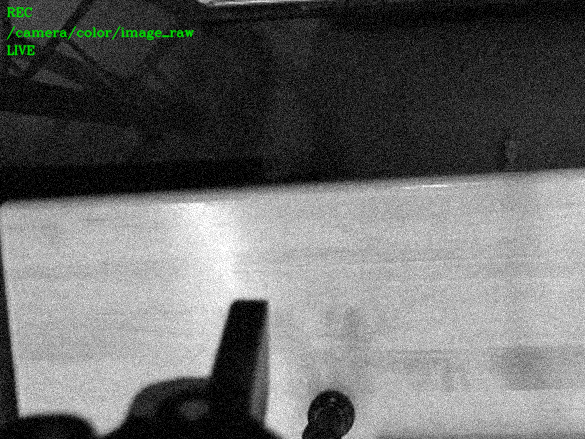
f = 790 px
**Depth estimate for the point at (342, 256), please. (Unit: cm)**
Approx. 47 cm

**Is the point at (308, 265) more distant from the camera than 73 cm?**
No

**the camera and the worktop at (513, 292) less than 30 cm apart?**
No

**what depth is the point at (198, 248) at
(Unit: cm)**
Approx. 49 cm

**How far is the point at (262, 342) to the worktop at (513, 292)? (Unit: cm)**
Approx. 34 cm

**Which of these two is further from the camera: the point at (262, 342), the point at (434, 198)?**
The point at (434, 198)

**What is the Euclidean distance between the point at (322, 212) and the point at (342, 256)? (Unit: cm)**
Approx. 3 cm

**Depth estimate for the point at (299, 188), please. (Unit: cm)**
Approx. 48 cm

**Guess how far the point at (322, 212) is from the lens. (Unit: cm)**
Approx. 47 cm

